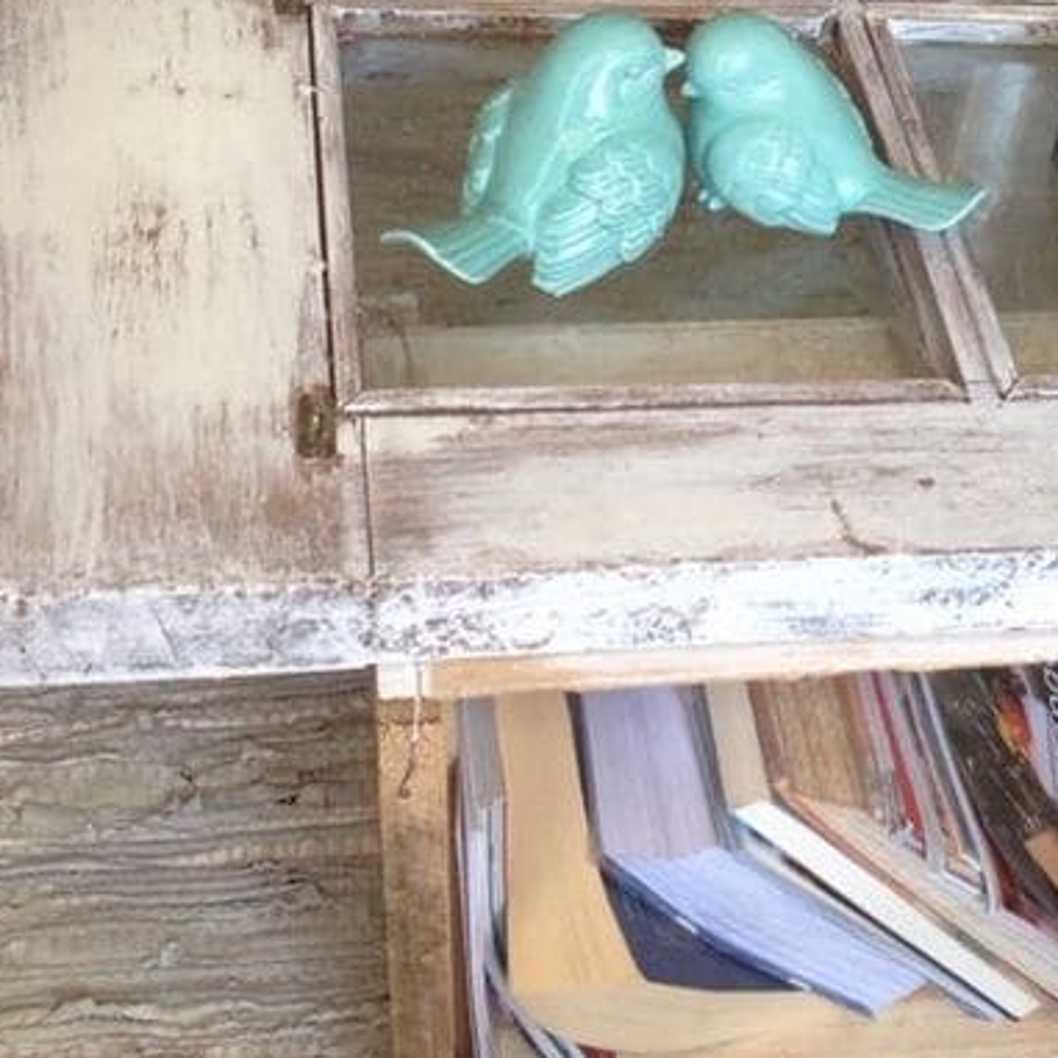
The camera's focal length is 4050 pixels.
Q1. Is it more than 1 metre from the camera to the ceramic bird figurine with beak seen at (x=792, y=137)?
A1. Yes

Q2. Depth reading at the teal ceramic bird figurine seen at (x=567, y=162) (meters)? A rough figure will do.
A2. 1.8 metres

Q3. distance from camera to the surface at (x=562, y=448) (meters)? A rough figure will do.
A3. 1.7 metres

Q4. Depth estimate for the surface at (x=634, y=192), please. Answer in meters. A rough figure will do.
A4. 1.8 metres

Q5. Distance from the ceramic bird figurine with beak seen at (x=792, y=137) to the teal ceramic bird figurine seen at (x=567, y=162) (meters)? A rough figure will do.
A5. 0.1 metres

Q6. From this vantage point, how far off is the surface at (x=1028, y=748) (meters)? A rough figure will do.
A6. 2.1 metres

